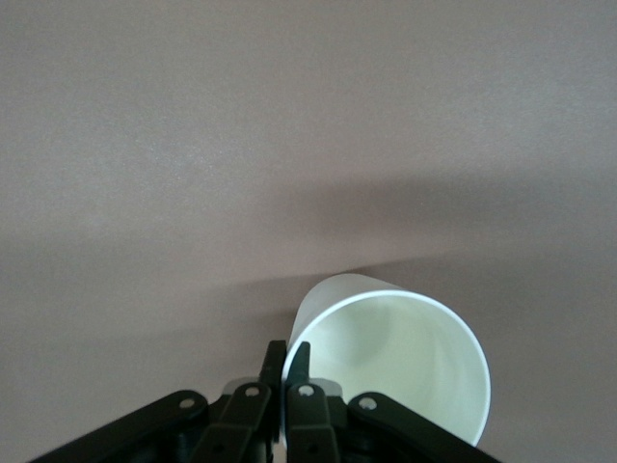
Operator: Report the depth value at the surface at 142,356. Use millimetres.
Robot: roughly 221 millimeters
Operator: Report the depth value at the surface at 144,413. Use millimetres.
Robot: roughly 106 millimeters
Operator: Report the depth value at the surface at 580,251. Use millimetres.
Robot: roughly 217 millimeters
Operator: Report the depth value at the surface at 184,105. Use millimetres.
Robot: roughly 201 millimeters
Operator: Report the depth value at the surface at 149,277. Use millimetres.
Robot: roughly 214 millimeters
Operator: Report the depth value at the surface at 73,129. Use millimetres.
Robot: roughly 202 millimeters
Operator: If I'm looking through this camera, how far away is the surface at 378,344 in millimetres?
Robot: roughly 217 millimeters
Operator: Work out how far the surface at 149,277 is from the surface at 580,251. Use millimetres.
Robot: roughly 251 millimeters
